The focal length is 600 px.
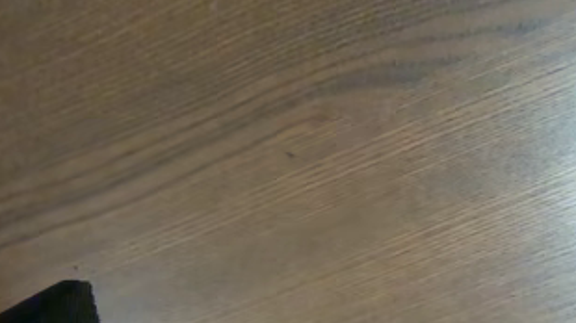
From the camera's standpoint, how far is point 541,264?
0.285 meters

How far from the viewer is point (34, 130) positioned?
275 millimetres

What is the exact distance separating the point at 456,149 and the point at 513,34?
0.057 m

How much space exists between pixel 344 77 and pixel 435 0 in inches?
1.94

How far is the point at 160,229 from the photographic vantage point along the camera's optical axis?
11.47 inches

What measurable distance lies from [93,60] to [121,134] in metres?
0.034

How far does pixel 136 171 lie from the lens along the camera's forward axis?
0.916 feet

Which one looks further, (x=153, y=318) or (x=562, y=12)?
(x=153, y=318)

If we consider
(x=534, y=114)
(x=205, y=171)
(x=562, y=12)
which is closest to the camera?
(x=562, y=12)

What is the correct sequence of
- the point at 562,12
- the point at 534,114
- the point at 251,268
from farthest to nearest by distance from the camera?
the point at 251,268, the point at 534,114, the point at 562,12

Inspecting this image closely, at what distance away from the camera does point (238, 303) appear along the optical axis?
1.007ft

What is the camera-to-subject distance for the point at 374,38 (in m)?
0.242

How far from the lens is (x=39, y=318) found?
89 millimetres

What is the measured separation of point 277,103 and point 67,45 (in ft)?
0.284

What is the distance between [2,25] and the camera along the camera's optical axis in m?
0.256

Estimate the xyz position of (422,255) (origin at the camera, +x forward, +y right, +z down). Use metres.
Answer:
(0.287, 0.065, 0.045)

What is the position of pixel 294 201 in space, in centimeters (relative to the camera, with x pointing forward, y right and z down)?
(28.0, 0.4, 1.8)

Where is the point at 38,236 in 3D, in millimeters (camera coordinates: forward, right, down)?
(299, -110, 33)

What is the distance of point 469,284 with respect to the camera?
0.293 m

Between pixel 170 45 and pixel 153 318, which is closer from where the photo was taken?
pixel 170 45

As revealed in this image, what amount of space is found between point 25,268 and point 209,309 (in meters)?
0.085

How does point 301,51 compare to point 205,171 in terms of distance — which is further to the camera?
point 205,171

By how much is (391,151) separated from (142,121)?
0.107 meters
